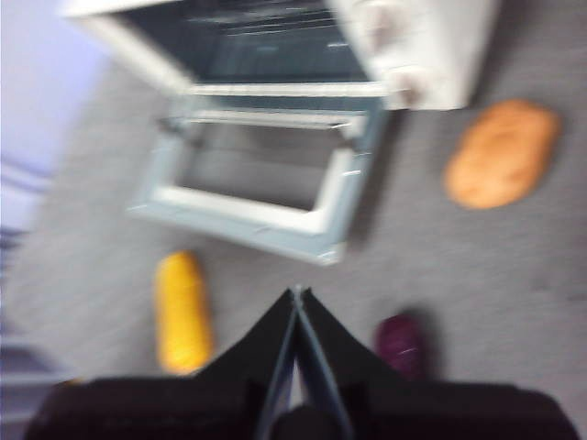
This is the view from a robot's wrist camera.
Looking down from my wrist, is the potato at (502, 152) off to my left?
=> no
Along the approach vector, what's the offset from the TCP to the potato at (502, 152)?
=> 19.0 cm
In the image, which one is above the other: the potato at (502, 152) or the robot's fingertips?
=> the potato at (502, 152)
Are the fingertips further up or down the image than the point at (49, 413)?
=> up
